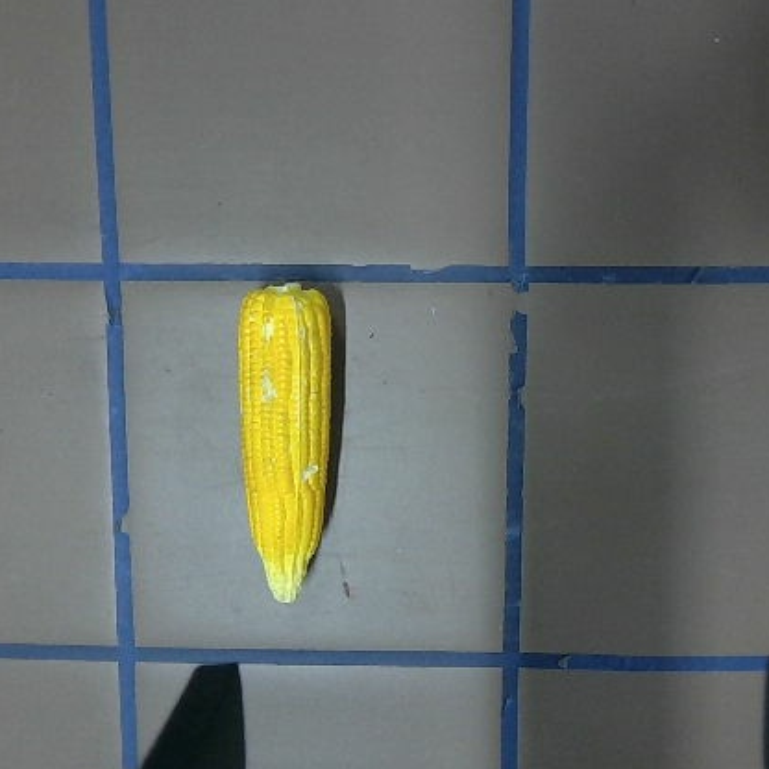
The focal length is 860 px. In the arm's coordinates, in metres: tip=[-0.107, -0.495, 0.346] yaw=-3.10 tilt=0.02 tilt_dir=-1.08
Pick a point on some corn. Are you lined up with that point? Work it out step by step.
Corn: at (283, 346)
Going straight down, the gripper lands at: (462, 416)
Gap right in the image: about -0.095 m
Gap up in the image: about 0.047 m
Image right, in the arm's axes = (cos(yaw), sin(yaw)) = (cos(-3.10), sin(-3.10)) = (-0.999, -0.042)
Image up, in the arm's axes = (-sin(yaw), cos(yaw)) = (0.042, -0.999)
Move = gap right * image right + gap up * image up = -0.095 * (-0.999, -0.042) + 0.047 * (0.042, -0.999) = (0.097, -0.043) m
Goal = tip + move = (-0.107, -0.495) + (0.097, -0.043) = (-0.010, -0.538) m
Distance to move = sqrt(0.097^2 + (-0.043)^2) = 0.106 m
Lined up (within 0.02 m)? 0.106 >= 0.02, so no
